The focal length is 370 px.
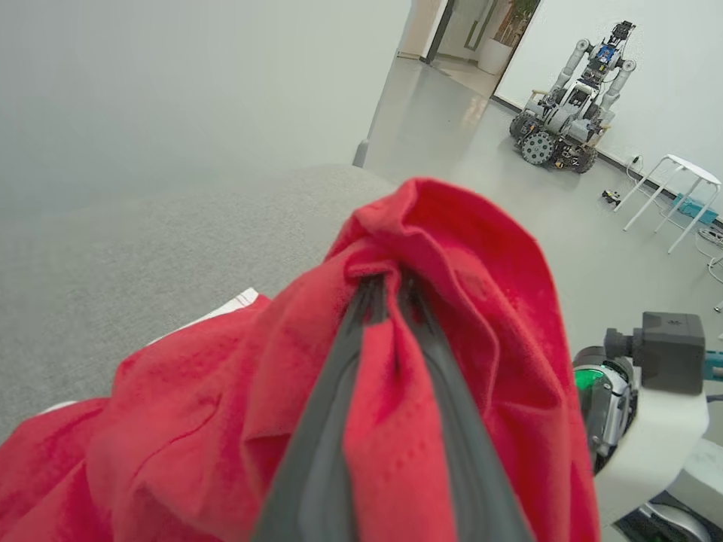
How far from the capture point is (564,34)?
123.37 inches

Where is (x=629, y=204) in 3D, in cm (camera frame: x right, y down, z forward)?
(221.6, -55.1, 286.8)

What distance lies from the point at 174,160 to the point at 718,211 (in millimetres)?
4209

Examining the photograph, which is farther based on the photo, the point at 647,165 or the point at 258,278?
the point at 647,165

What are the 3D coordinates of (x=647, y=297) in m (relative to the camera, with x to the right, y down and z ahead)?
(1.493, 0.140, 1.824)

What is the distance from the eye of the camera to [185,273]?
0.343m

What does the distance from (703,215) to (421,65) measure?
325.9 cm

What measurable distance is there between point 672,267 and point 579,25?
7.635ft

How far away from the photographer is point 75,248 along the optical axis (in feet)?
1.089

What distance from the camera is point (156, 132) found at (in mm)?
655

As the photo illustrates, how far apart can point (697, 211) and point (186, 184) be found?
393.0 cm

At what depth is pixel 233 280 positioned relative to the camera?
1.165 feet

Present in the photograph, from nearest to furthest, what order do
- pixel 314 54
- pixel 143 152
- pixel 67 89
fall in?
pixel 67 89 < pixel 143 152 < pixel 314 54

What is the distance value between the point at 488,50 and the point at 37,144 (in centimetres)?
480.4

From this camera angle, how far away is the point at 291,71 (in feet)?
2.541

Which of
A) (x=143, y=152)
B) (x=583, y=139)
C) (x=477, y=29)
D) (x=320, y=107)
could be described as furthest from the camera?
(x=477, y=29)

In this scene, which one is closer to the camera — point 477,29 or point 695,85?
point 695,85

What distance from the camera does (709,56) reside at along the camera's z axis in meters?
2.651

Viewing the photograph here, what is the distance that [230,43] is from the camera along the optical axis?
0.645 meters

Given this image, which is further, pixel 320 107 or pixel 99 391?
pixel 320 107

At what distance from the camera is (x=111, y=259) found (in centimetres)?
33.2

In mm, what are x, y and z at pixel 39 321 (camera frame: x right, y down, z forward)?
(-231, 36, 267)

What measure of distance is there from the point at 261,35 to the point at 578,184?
2.933 m
